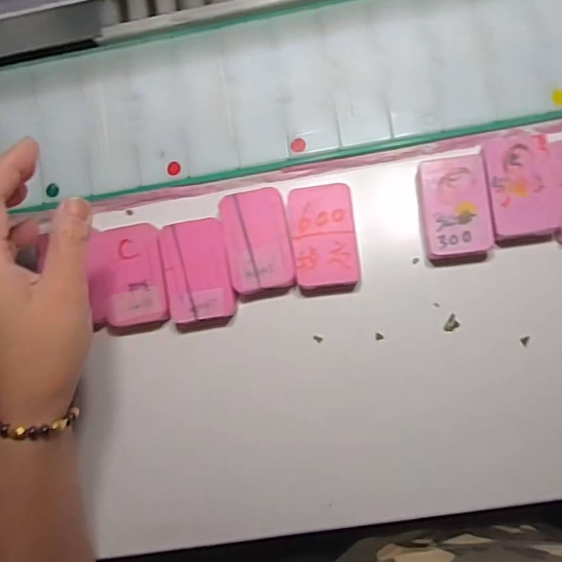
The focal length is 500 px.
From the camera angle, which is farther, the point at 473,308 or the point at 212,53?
the point at 212,53

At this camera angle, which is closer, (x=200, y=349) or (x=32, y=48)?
(x=200, y=349)

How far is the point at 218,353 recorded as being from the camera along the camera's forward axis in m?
0.372

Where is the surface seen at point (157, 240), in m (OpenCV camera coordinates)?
(-0.089, -0.029, 0.371)

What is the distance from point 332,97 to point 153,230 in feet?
0.539

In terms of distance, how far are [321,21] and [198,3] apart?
105mm

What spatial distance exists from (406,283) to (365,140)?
110 mm

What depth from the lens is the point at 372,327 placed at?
0.359 meters

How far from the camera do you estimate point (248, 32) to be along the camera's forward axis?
1.270 ft

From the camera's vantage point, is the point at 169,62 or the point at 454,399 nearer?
the point at 454,399

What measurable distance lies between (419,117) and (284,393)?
0.730 ft

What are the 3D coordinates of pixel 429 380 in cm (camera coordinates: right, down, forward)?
(10.6, 7.1, 35.1)

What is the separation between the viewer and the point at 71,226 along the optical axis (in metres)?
0.289

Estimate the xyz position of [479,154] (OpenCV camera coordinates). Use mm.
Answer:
(139, -88, 346)

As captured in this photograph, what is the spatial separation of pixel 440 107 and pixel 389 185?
0.221 feet

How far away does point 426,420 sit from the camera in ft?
1.145

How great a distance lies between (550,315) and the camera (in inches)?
13.42

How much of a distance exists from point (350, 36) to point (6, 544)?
39.6 cm

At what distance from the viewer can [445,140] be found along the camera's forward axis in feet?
1.203

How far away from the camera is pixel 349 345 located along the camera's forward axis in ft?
1.184

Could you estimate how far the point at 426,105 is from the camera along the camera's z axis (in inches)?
14.29
